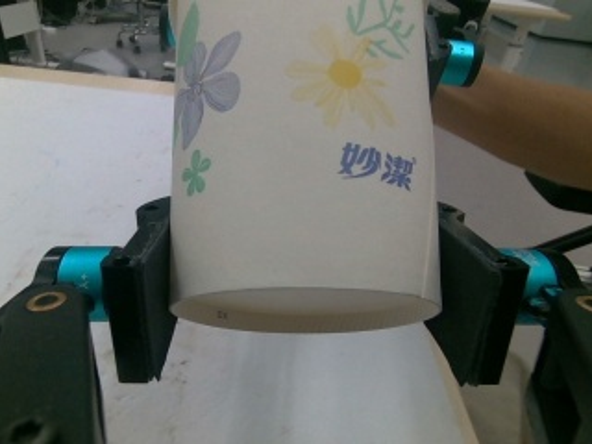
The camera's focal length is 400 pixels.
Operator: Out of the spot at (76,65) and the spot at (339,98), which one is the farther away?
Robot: the spot at (76,65)
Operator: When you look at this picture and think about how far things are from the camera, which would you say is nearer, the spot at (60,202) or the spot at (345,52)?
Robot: the spot at (345,52)
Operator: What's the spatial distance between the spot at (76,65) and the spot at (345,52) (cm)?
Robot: ~205.8 cm
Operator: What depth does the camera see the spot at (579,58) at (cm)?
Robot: ~422.4 cm
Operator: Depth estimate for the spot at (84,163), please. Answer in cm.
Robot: ~35.9 cm
